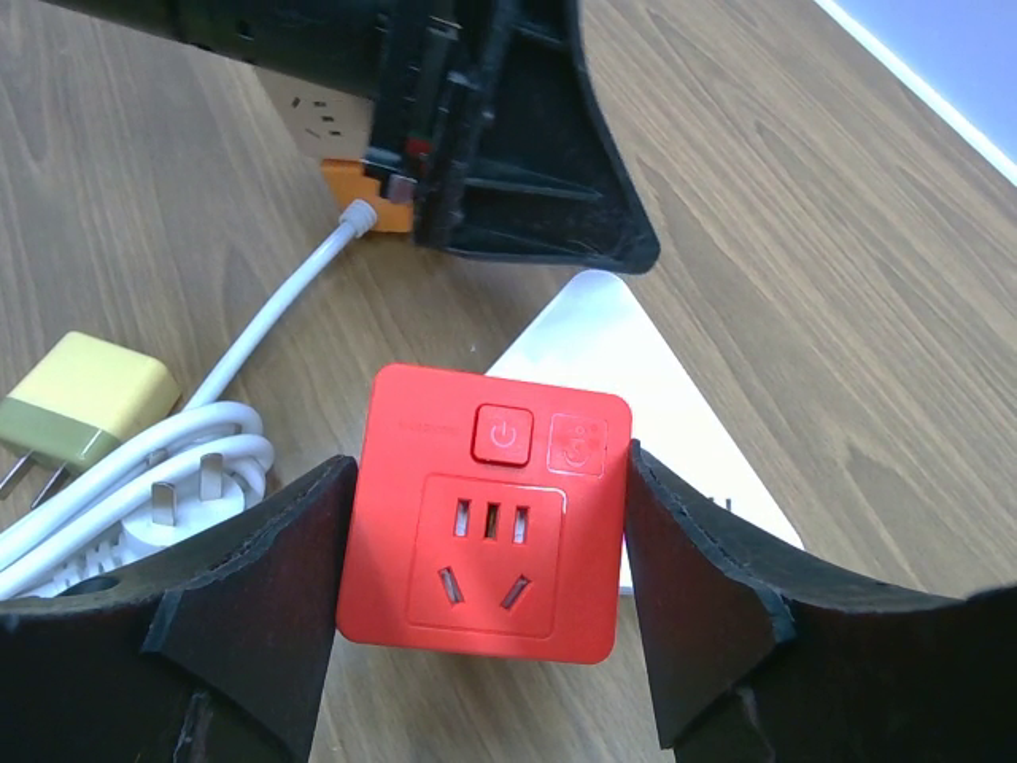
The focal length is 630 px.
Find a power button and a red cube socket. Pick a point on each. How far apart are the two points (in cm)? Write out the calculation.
Power button: at (502, 433), depth ≈ 13.8 cm
Red cube socket: at (485, 544), depth ≈ 13.3 cm
Offset across the image ≈ 2.3 cm
Depth offset = 13.8 − 13.3 = 0.5 cm
Straight-line distance = √(offset across the image² + depth offset²) = √(2.3² + 0.5²) = 2.4 cm
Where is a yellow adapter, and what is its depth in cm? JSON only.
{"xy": [92, 393], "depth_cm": 22.4}
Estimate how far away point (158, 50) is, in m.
0.349
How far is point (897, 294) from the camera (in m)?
0.330
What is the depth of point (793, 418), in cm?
28.2
